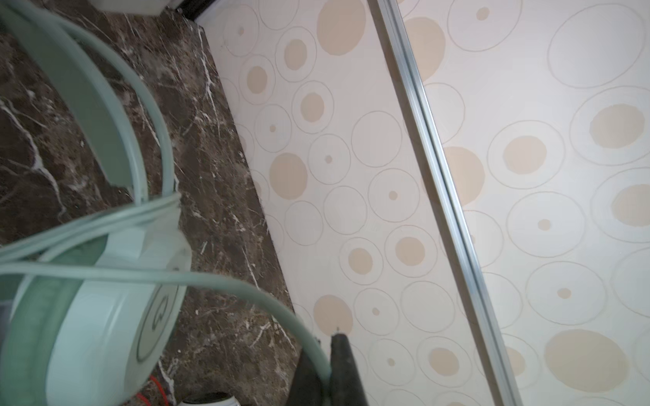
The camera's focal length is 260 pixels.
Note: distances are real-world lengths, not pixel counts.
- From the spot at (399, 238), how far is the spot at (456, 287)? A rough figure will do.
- 135 mm.
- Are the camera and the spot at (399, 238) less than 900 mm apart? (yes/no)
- Yes.
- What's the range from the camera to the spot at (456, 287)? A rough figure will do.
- 504 mm.
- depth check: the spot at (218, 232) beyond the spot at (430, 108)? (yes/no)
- Yes.
